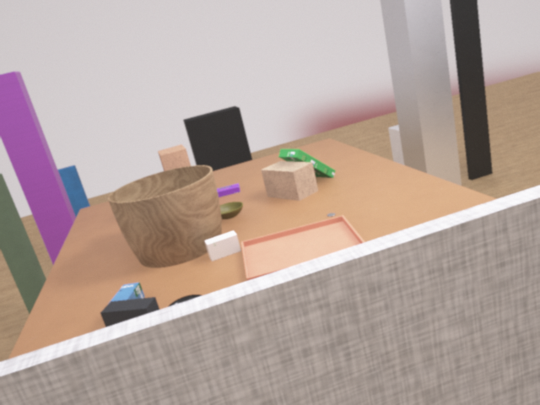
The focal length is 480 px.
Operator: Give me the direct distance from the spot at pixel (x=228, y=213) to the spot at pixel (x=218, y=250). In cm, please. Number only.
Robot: 21
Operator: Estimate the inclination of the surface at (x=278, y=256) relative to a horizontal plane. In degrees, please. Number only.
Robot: 0
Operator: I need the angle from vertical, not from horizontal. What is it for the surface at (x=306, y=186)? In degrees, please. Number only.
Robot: 0
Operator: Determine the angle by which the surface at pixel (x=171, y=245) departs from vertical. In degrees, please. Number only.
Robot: 10
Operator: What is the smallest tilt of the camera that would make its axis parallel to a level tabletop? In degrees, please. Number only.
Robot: 18
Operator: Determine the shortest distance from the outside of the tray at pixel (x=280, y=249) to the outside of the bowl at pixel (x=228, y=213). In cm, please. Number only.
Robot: 19
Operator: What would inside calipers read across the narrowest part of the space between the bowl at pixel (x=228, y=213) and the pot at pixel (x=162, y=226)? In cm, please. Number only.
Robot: 3
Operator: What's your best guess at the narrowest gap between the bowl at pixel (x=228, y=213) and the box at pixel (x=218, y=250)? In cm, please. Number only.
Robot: 18
